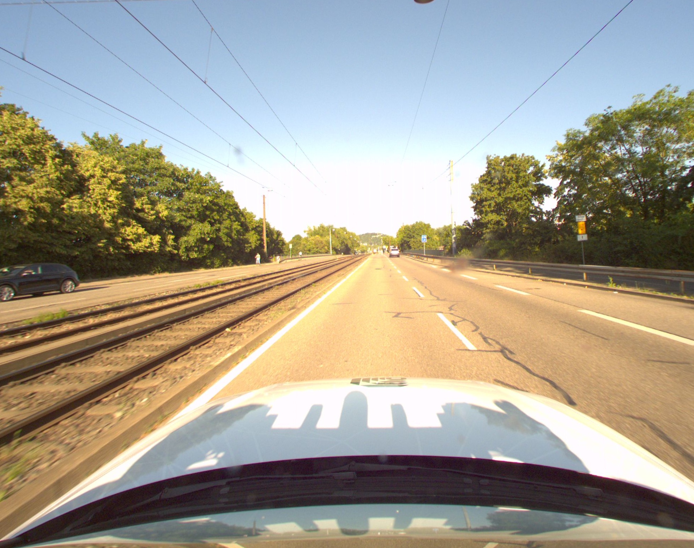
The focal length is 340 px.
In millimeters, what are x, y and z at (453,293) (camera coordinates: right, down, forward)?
(3696, 647, 11558)

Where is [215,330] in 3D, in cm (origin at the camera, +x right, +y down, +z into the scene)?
(-240, 101, 666)

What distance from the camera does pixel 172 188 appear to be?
3815cm

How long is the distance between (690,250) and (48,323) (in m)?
20.2

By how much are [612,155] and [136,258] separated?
122 feet

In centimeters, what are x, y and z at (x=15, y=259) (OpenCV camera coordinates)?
(-2038, -98, 2300)

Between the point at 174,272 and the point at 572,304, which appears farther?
the point at 174,272

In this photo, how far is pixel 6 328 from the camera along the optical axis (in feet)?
27.4

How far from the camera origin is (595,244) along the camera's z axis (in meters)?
17.0

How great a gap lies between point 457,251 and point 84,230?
35.6 metres

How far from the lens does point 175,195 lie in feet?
128

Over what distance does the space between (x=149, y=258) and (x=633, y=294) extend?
3590 cm

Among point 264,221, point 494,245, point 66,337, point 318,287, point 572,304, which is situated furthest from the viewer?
point 264,221

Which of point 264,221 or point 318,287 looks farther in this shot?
point 264,221

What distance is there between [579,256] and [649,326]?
1422 centimetres

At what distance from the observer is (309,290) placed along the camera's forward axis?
13458mm

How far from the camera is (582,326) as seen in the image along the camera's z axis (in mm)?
6287

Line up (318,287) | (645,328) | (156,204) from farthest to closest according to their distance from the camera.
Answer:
1. (156,204)
2. (318,287)
3. (645,328)

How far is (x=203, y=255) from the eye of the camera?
4079 cm

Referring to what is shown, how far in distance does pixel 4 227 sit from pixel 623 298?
3019 cm

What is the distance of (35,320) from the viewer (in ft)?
29.5

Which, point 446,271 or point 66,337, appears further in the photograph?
point 446,271

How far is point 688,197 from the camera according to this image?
14510 mm
